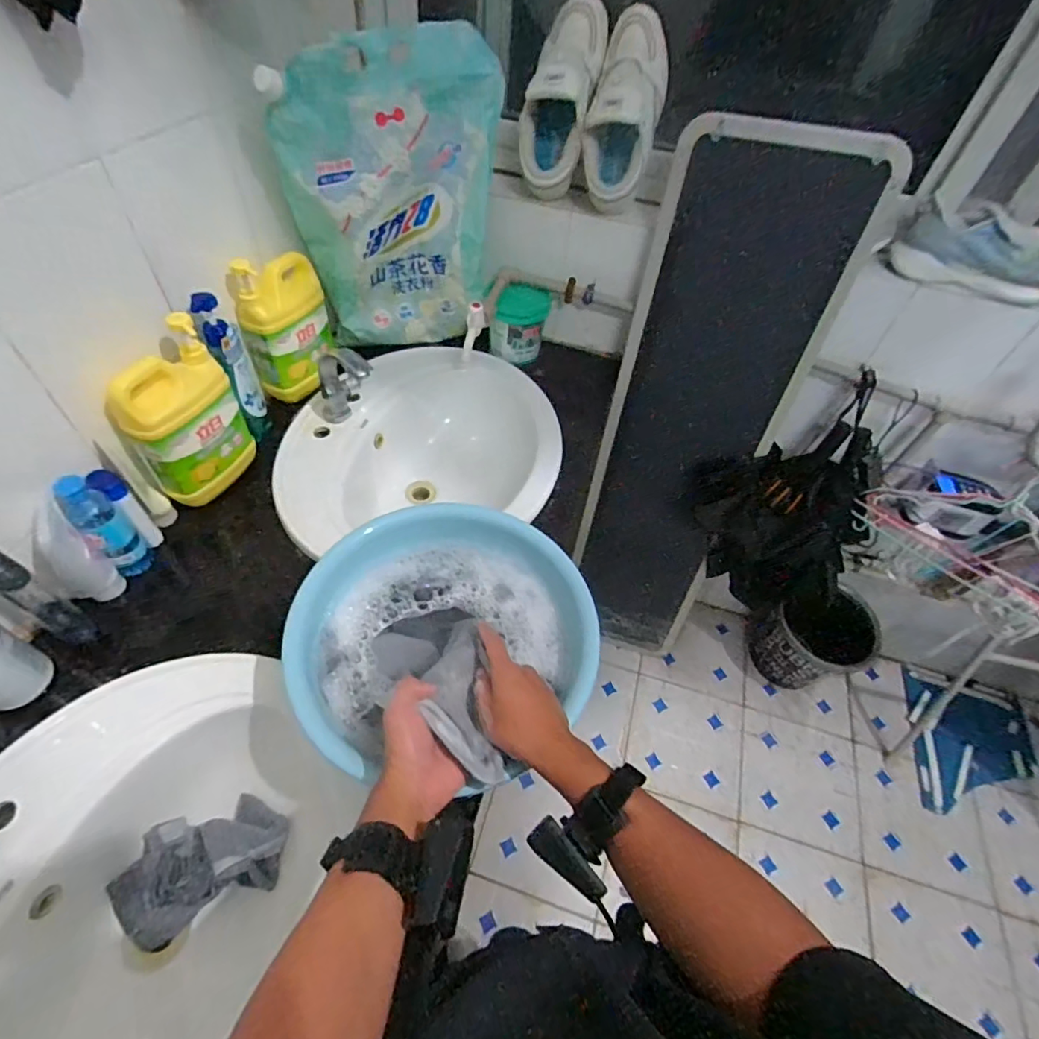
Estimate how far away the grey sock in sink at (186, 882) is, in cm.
60.4
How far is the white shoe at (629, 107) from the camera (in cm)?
83.1
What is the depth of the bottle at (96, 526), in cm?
67.3
